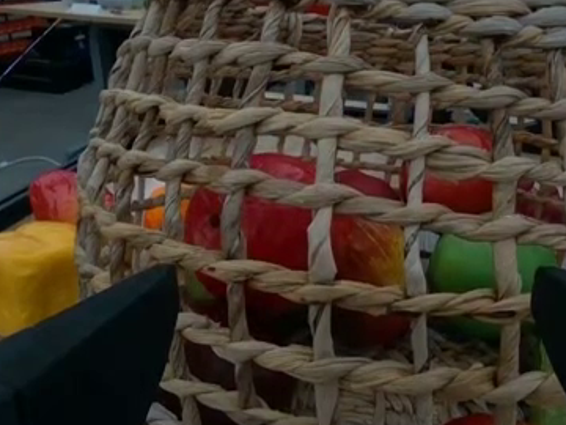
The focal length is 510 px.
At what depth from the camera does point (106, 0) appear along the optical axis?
2878 millimetres

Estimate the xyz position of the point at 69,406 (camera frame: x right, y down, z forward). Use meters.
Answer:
(-0.028, 0.026, 0.069)

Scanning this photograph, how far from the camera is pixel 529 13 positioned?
0.422 feet

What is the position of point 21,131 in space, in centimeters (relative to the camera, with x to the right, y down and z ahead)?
(-170.4, -53.1, 343.3)

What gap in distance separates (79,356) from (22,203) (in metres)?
0.48

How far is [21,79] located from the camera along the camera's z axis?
4.21 m

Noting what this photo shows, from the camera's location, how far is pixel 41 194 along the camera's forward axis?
43.5cm

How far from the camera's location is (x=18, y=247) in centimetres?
32.4

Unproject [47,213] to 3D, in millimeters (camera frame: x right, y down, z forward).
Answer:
(-189, 1, 425)

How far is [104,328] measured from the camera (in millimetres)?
77

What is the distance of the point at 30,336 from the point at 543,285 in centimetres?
9.3

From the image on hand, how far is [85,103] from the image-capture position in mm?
4023

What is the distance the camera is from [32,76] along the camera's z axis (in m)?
4.19

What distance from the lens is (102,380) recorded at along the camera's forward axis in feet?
0.25
